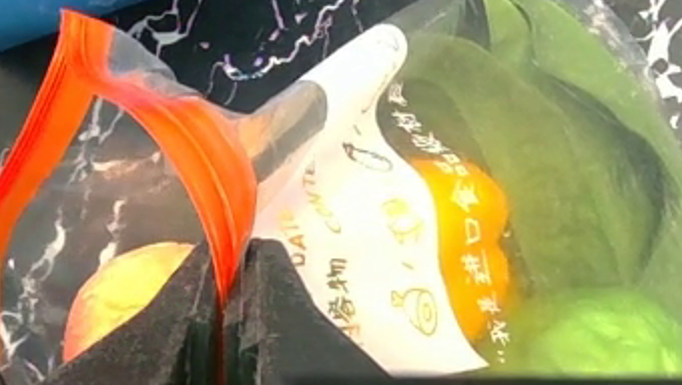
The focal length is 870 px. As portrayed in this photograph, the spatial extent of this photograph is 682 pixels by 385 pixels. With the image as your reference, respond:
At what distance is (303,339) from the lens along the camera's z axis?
0.10 metres

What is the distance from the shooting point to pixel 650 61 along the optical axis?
1.178 feet

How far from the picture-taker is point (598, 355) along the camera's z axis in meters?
0.25

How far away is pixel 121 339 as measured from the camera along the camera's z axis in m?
0.10

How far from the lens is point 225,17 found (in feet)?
1.41

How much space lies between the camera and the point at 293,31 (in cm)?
41.6

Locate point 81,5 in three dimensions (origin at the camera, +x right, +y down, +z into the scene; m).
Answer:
(-0.125, -0.090, 0.405)

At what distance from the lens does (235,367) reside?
91mm

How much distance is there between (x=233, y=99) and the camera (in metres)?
0.42

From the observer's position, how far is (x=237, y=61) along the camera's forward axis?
42.5 cm
